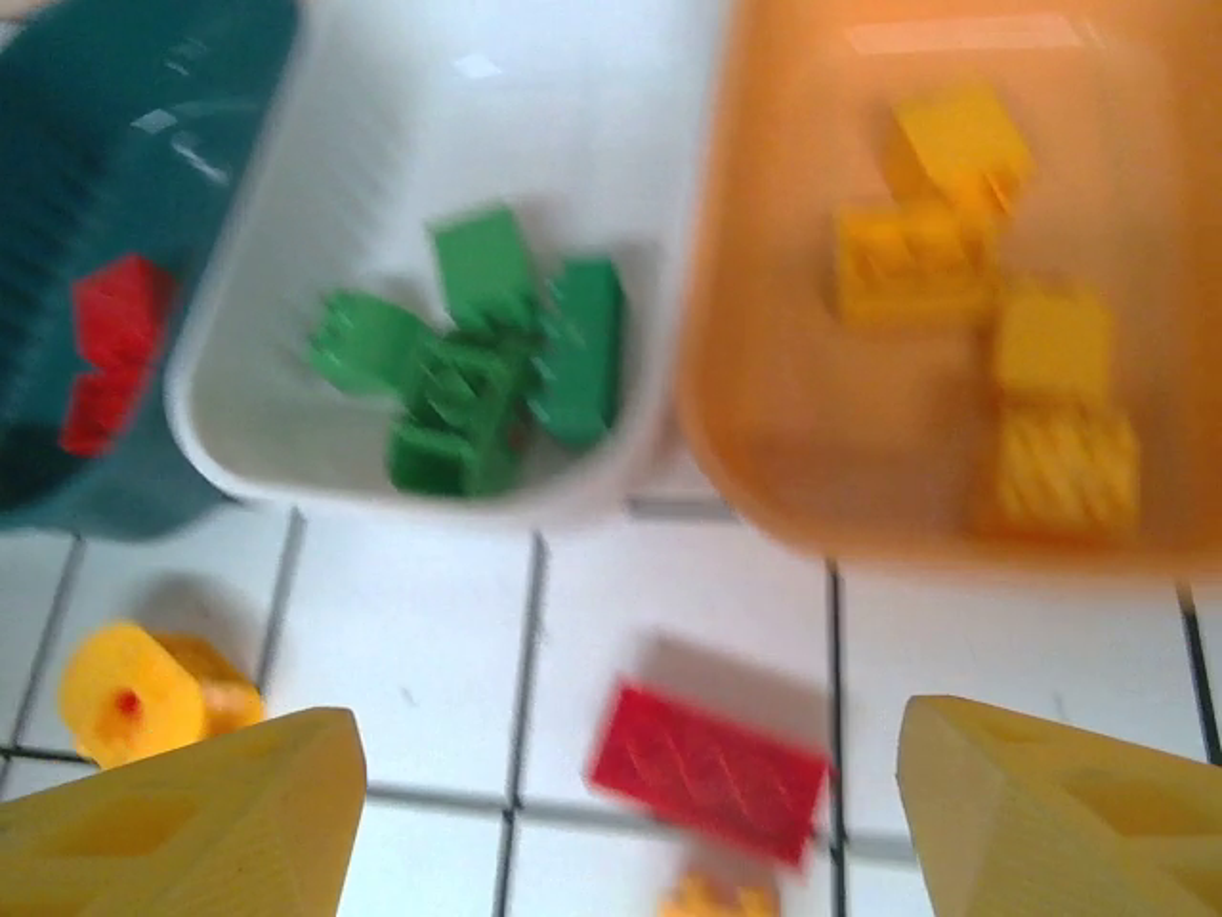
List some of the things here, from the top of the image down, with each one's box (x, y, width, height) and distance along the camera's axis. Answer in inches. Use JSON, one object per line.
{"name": "white plastic bin", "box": [168, 0, 561, 525], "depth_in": 12.8}
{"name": "orange plastic bin", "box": [680, 0, 542, 573], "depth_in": 10.0}
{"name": "teal plastic bin", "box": [0, 0, 300, 541], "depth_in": 14.6}
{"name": "yellow toy block", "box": [882, 84, 151, 132], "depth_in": 9.6}
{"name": "yellow toy block", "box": [836, 203, 163, 126], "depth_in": 9.7}
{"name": "green toy block", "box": [432, 206, 108, 128], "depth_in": 10.6}
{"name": "red toy block", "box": [73, 254, 103, 115], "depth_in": 11.7}
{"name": "green toy block", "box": [529, 258, 95, 189], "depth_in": 9.8}
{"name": "yellow toy block", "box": [993, 283, 122, 122], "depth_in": 9.2}
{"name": "green toy block", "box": [309, 290, 126, 105], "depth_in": 10.9}
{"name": "green toy block", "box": [388, 334, 147, 163], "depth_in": 9.6}
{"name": "red toy block", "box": [59, 367, 84, 90], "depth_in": 11.6}
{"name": "yellow toy block", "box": [978, 407, 162, 136], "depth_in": 7.8}
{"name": "yellow toy block", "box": [59, 623, 204, 145], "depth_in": 9.7}
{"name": "red toy block", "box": [590, 686, 241, 181], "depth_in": 8.1}

